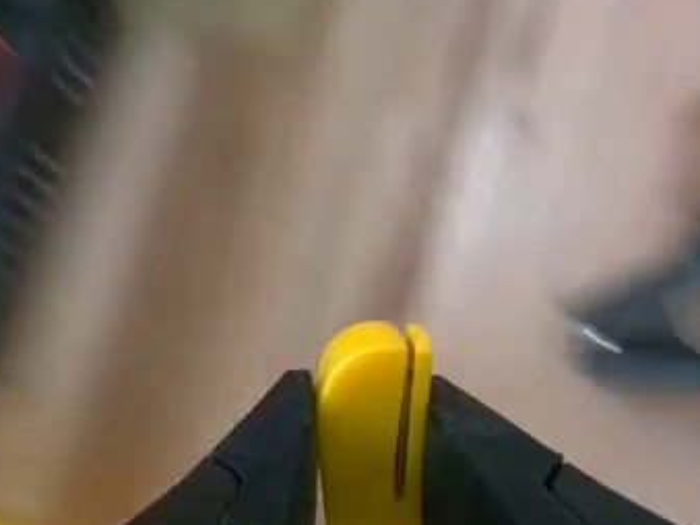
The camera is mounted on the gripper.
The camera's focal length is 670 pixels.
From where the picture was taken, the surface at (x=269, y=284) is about 18.7 centimetres away.
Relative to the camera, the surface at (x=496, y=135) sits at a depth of 19.0 centimetres.
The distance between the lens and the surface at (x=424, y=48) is 19.6 centimetres.
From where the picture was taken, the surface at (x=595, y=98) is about 19.0 centimetres away.
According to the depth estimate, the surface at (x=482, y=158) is 18.9 centimetres from the camera.
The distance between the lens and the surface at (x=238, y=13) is 20.2 centimetres.
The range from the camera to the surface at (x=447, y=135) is 19.1 centimetres.
